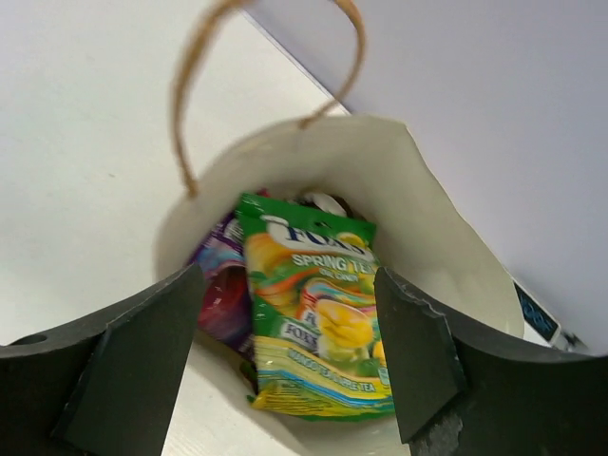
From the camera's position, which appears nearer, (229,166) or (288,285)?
(229,166)

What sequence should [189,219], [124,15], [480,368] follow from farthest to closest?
[124,15], [189,219], [480,368]

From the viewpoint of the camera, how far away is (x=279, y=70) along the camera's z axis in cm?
51.8

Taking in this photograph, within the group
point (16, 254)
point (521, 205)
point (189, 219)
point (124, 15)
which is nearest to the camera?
point (189, 219)

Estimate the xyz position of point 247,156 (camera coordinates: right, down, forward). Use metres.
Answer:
(-0.035, -0.047, 0.227)

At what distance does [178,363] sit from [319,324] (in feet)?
0.440

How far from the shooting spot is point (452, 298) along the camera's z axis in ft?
0.910

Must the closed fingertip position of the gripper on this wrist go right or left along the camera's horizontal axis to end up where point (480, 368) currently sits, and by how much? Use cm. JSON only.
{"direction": "right", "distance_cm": 3.6}

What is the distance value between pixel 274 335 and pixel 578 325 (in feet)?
1.684

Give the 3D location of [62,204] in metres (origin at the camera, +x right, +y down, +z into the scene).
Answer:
(-0.274, -0.033, 0.417)

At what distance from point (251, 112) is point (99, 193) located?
213 mm

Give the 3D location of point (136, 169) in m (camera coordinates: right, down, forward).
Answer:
(-0.202, -0.077, 0.444)

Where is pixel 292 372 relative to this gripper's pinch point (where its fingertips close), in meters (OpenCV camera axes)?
(-0.001, 0.063, 0.064)

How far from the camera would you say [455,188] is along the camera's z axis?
50.1 centimetres

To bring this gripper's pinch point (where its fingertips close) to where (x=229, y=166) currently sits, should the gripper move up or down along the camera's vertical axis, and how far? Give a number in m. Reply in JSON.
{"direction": "up", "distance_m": 0.056}

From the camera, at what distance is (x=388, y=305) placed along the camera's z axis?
0.129 metres

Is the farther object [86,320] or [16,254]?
[16,254]

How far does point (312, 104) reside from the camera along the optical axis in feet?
1.699

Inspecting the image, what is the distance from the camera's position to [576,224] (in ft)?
1.351

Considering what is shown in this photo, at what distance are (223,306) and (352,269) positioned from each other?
0.104 meters

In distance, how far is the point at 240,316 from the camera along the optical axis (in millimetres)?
286

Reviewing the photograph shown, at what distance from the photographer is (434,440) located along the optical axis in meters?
0.085

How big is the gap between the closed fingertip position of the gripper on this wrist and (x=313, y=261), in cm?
12.3

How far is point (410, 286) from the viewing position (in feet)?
0.393

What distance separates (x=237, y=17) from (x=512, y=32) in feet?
1.203

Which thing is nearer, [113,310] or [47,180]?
[113,310]
